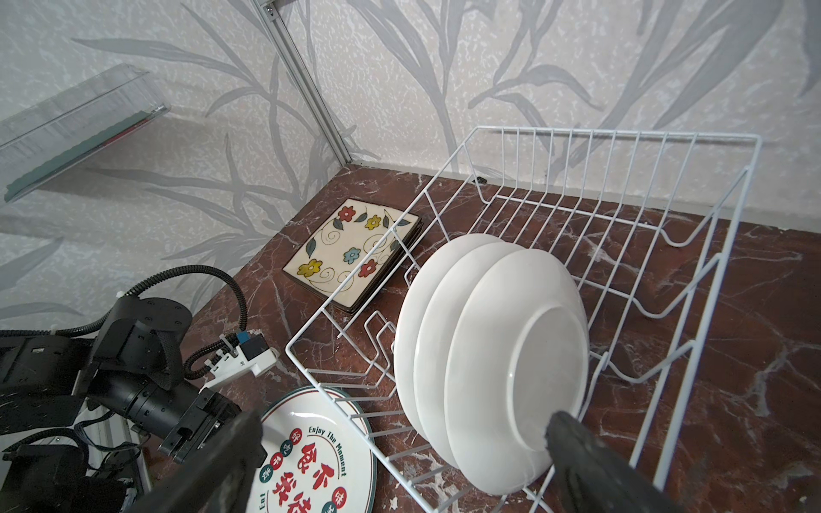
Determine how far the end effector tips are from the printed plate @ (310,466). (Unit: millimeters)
Looks like 348 millimeters.

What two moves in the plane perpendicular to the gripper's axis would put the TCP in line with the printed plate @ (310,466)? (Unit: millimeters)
It's 109 millimeters left and 293 millimeters down.

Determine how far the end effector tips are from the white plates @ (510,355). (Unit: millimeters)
Looks like 147 millimeters.

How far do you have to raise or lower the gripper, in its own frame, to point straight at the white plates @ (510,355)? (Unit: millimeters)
It's 69 millimeters down.

